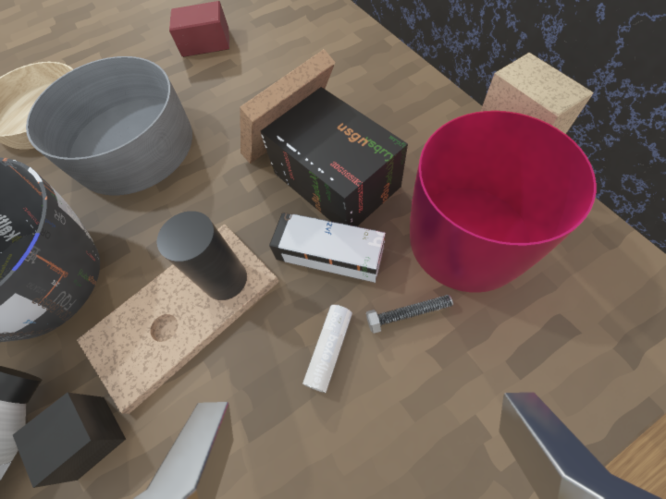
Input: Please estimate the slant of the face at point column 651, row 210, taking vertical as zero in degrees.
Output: 0
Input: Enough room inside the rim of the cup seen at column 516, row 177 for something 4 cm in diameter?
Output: Yes
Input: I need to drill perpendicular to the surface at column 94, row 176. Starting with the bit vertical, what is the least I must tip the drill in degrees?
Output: 87
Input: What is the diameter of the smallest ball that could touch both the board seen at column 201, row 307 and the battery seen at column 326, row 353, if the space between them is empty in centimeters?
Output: 4
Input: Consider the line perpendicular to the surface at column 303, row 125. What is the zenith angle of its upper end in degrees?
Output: 0
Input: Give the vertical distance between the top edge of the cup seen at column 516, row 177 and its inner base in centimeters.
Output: 7
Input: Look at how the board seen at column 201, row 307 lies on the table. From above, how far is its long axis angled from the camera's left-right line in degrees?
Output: 44
